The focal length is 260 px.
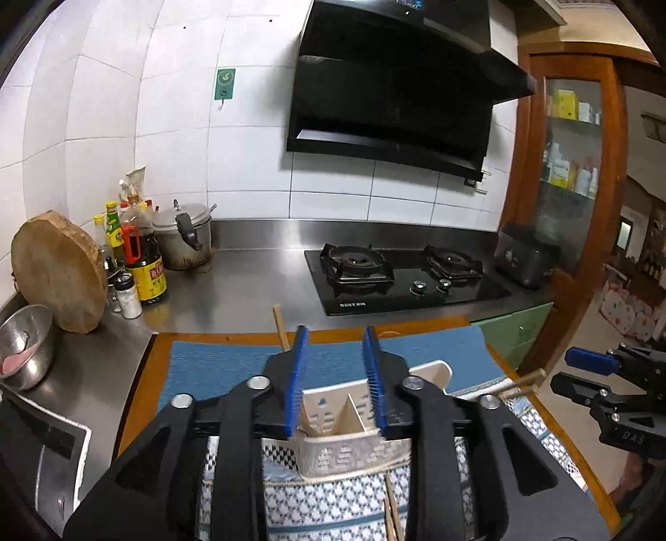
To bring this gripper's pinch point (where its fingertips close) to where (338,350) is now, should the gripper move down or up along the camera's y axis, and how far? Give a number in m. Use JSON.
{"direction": "down", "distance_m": 0.123}

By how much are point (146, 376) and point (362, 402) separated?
0.405m

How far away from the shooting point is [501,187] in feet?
3.834

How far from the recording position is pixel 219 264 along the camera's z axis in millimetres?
829

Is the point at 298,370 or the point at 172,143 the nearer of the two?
the point at 298,370

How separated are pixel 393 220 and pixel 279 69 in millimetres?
798

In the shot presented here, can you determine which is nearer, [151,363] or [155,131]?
[151,363]

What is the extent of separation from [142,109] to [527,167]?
6.047ft

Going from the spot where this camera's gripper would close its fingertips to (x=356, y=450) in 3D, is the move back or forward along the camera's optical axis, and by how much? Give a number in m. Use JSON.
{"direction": "forward", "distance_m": 0.091}

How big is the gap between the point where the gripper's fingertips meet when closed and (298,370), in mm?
44

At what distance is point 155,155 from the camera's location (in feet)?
2.408

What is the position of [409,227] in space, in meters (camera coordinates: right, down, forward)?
(0.333, -0.187, 1.110)

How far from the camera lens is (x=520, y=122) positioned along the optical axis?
976 mm

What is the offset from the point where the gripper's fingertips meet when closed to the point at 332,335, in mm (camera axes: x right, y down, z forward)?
(-6, 111, 424)

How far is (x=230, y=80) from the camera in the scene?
0.690 meters

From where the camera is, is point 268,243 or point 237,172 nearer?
point 237,172

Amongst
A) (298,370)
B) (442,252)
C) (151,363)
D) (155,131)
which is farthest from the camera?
(442,252)

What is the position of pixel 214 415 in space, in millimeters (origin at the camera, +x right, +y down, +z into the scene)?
(-37, 45, 63)

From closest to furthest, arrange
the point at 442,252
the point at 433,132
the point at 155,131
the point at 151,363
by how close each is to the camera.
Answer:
the point at 151,363, the point at 155,131, the point at 433,132, the point at 442,252

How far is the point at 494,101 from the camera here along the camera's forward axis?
31.98 inches

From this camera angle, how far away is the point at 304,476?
25.3 centimetres

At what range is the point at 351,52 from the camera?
0.652 meters

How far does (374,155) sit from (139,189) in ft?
3.019

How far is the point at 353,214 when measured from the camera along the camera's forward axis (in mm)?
1051

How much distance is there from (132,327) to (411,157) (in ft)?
3.599

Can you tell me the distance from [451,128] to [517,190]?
0.601 m

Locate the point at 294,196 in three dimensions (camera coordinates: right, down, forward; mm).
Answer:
(-159, -281, 960)
